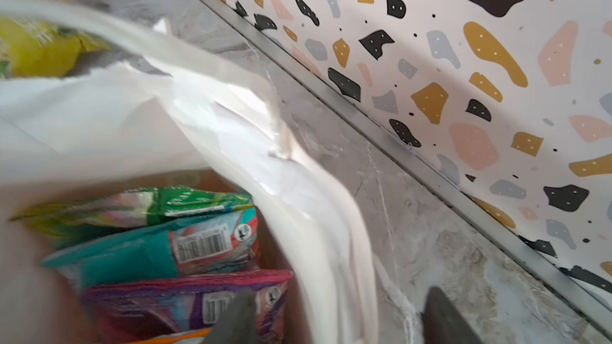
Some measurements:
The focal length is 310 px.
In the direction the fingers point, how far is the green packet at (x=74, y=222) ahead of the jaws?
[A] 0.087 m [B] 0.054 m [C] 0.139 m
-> A
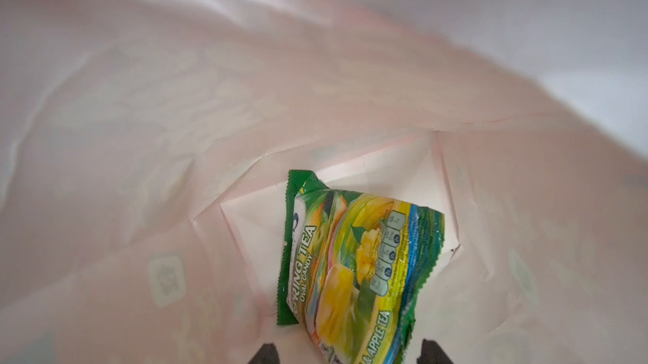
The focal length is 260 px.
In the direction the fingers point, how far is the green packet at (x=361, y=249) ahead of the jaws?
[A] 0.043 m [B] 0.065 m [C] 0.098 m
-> B
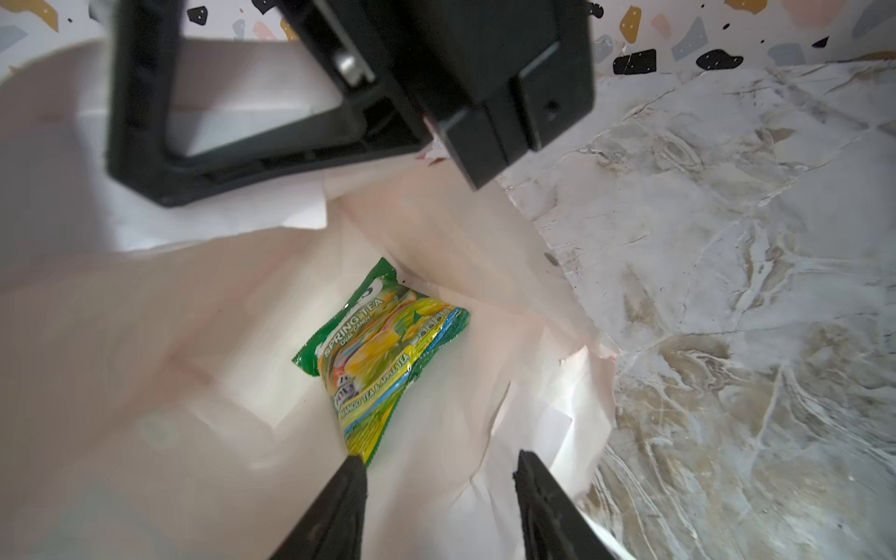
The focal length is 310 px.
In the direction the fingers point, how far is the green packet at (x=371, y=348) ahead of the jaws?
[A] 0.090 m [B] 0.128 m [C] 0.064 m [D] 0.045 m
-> B
